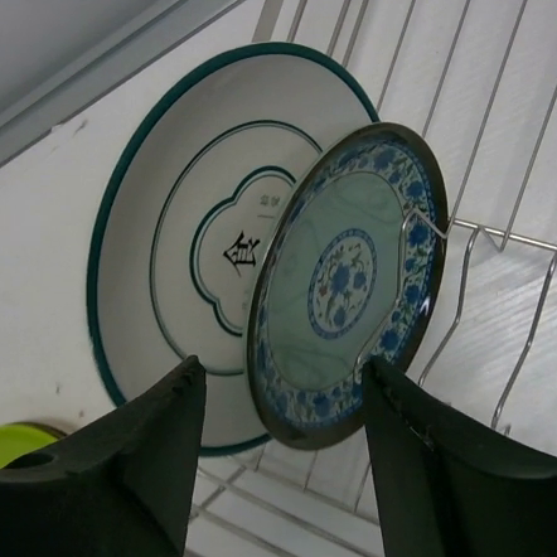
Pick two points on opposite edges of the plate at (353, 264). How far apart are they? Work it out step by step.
Actual span ≈ 14.1 cm
Opposite edges: (285, 442), (409, 131)
Span in pixels = √((409 − 285)² + (442 − 131)²) = 335 px
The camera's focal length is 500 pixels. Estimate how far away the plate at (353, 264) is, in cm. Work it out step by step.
Depth = focal length × actual span ÷ span in pixels = 500 × 14.1 ÷ 335 = 21.0 cm
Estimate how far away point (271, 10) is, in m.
0.332
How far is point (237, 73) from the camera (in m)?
0.168
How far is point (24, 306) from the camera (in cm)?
36.5
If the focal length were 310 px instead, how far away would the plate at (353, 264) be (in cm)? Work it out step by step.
Depth = focal length × actual span ÷ span in pixels = 310 × 14.1 ÷ 335 = 13.0 cm
